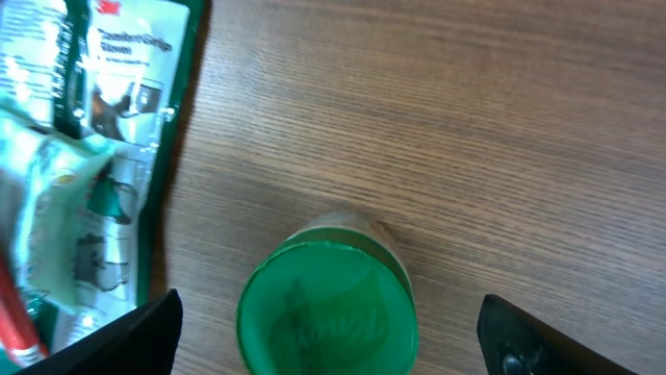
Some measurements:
Which direction along the image's vertical axis must the gripper shift to point at the green packet at column 96, row 72? up
Operator check: the green packet at column 96, row 72 left or right of TCP? left
How far in front of the tool tip does the green packet at column 96, row 72 sit along the gripper's axis, ignoring sideways offset? Give it in centimeters. Leave out the unit. 14.0
